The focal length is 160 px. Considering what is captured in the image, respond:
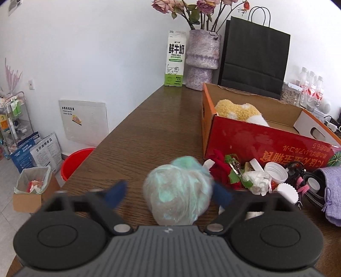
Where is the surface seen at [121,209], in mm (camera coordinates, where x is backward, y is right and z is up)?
(-151, -50, -70)

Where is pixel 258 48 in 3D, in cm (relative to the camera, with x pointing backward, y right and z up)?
(-45.0, 33.4, 35.2)

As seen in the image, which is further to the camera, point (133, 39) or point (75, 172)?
point (133, 39)

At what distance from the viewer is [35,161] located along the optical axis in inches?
34.02

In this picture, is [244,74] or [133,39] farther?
[133,39]

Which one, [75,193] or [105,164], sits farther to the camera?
[105,164]

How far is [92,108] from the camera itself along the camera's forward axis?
0.866 metres

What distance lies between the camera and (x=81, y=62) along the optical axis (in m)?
0.725

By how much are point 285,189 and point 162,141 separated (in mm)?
204

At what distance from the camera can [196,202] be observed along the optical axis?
0.384 ft

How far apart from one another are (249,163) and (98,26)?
2.914 ft

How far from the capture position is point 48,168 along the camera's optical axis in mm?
685

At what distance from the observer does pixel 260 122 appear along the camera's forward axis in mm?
258

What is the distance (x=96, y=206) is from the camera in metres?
0.075

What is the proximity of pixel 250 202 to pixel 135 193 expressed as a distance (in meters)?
0.127

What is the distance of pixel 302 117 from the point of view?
1.151ft

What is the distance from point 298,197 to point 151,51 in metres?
0.742

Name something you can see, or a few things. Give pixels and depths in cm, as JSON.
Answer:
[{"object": "milk carton", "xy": [174, 59], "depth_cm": 55.8}, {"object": "red bucket", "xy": [74, 162], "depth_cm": 90.2}, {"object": "yellow plush toy", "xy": [237, 110], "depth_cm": 28.3}, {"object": "open red cardboard box", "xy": [255, 136], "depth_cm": 19.1}]
